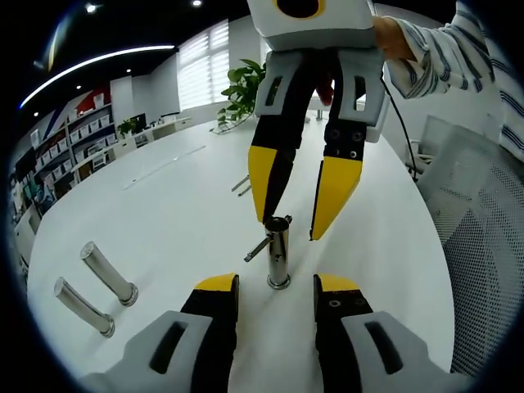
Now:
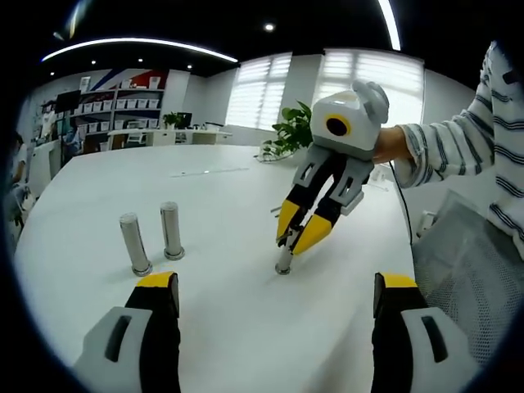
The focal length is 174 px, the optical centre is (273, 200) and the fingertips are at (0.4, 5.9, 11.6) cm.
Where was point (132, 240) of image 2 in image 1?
[73, 304]
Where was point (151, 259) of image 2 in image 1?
[109, 312]
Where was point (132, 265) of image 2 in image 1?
[95, 328]
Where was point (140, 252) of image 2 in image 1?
[91, 314]
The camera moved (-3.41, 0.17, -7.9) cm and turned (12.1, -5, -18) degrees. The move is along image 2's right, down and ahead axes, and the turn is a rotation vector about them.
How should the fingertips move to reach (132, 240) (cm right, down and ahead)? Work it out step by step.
Match in image 1: (73, 304)
Lens distortion: too large to triangulate
Estimated depth ~ 11.7 cm
Right of the camera ~ -13.0 cm
Down from the camera ~ 3.7 cm
Offset = (right, down, depth) - fingertips = (-13.0, 3.7, 11.7) - (0.4, 5.9, 11.6) = (-13.4, -2.2, 0.1) cm
Would closing now pinch that exact spot? no
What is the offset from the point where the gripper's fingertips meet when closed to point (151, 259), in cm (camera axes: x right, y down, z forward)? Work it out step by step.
Match in image 1: (109, 312)
Lens distortion: too large to triangulate
Estimated depth ~ 15.6 cm
Right of the camera ~ -14.2 cm
Down from the camera ~ 6.8 cm
Offset = (right, down, depth) - fingertips = (-14.2, 6.8, 15.6) - (0.4, 5.9, 11.6) = (-14.6, 0.9, 4.0) cm
Would closing now pinch that exact spot? no
